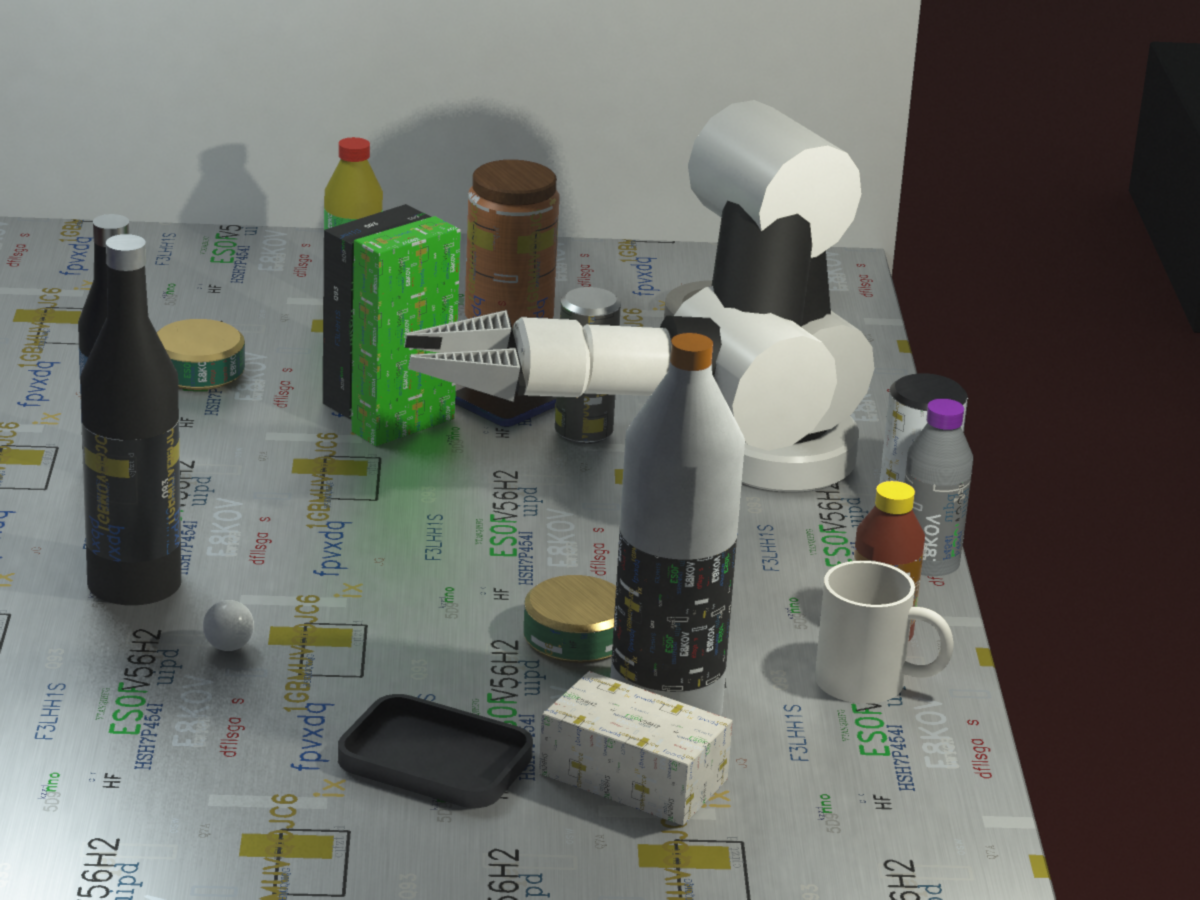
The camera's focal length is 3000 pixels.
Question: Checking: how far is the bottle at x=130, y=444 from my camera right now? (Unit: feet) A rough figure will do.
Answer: 8 feet

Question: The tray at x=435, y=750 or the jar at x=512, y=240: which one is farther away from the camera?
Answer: the jar

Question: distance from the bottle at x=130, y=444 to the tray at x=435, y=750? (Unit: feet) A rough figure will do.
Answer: 1 foot

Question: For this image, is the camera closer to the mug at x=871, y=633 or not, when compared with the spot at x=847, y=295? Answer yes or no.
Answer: yes

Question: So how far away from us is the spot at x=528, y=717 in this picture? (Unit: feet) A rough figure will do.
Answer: 8 feet

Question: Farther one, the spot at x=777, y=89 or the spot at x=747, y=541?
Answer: the spot at x=777, y=89

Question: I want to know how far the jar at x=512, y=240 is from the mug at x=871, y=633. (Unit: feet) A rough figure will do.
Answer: 2 feet

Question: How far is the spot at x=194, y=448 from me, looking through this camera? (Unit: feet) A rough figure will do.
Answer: 9 feet

